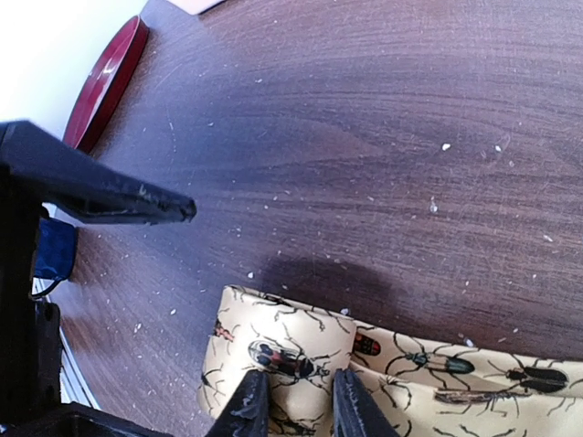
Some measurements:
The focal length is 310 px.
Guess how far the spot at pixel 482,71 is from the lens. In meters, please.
0.107 meters
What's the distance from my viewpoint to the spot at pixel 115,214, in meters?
0.121 meters
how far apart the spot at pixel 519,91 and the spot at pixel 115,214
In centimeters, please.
17.9 centimeters
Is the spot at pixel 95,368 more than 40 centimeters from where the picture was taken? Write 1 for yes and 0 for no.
0
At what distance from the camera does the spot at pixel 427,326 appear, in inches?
4.0 inches
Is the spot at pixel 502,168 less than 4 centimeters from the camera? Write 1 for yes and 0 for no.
0
